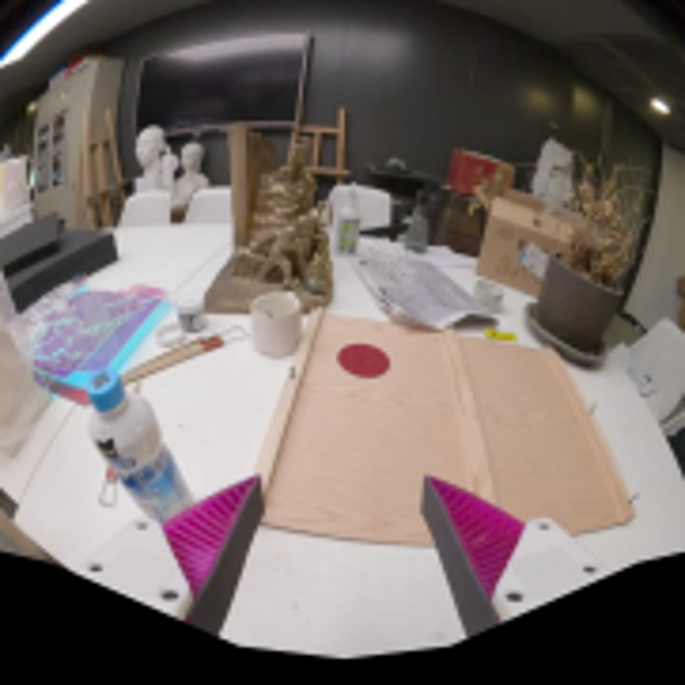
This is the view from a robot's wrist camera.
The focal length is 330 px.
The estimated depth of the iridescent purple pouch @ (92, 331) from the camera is 20.1 inches.
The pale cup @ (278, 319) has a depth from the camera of 20.6 inches.
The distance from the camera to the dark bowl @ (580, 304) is 23.8 inches.
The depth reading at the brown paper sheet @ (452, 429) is 18.0 inches.
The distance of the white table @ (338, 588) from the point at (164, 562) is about 10.6 inches.
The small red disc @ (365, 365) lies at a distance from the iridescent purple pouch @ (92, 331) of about 21.1 inches.
